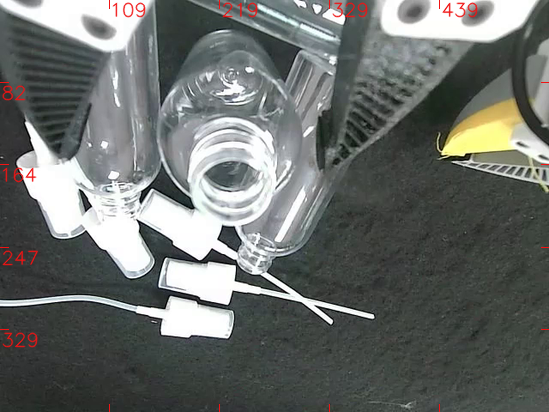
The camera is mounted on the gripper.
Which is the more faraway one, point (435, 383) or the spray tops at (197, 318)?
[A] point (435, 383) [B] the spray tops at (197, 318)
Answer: A
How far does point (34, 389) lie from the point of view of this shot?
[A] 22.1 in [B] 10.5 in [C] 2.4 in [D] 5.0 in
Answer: B
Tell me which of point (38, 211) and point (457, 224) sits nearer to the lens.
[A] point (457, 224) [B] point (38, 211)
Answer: B
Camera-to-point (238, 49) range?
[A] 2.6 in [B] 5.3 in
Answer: B
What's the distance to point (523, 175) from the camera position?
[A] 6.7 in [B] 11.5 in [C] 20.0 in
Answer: A
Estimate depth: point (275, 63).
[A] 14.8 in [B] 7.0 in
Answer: B
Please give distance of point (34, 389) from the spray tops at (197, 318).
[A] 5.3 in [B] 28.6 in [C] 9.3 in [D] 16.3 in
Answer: A
